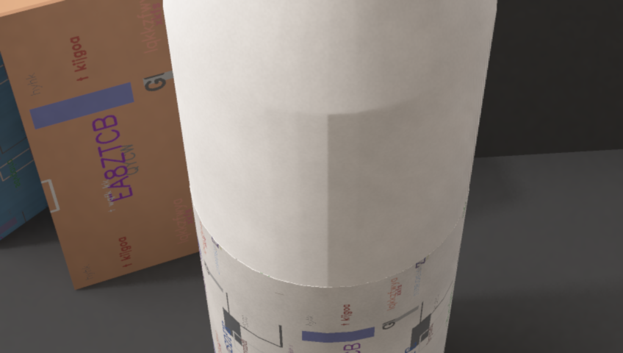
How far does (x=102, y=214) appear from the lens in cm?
49.7

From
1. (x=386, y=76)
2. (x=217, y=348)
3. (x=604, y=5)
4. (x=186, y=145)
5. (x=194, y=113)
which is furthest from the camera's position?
(x=604, y=5)

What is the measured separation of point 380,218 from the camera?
324 mm

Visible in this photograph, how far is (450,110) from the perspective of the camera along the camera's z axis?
1.001 feet

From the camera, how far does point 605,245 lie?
543 mm

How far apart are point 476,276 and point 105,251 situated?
16.5 centimetres

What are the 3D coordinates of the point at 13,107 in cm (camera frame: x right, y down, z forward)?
(-12.6, -2.9, 50.2)

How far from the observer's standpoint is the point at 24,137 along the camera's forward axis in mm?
518

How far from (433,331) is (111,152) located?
15.1cm

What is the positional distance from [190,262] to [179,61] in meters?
0.244

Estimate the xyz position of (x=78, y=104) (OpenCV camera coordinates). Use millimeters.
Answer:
(-87, -27, 443)

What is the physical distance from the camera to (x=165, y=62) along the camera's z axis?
44.3cm

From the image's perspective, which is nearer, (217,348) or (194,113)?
(194,113)

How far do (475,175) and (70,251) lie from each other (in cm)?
19.4

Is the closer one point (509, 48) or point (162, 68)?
point (162, 68)

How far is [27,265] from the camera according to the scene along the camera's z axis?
0.540m

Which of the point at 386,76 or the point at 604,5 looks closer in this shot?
the point at 386,76

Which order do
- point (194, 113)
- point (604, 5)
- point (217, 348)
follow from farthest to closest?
point (604, 5), point (217, 348), point (194, 113)

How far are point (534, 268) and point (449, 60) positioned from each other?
0.860 feet

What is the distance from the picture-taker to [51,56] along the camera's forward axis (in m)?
0.420

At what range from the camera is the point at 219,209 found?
0.341 m

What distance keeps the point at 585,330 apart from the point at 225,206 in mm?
237

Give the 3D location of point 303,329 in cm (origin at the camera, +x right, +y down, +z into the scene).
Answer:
(-0.2, 4.7, 36.8)
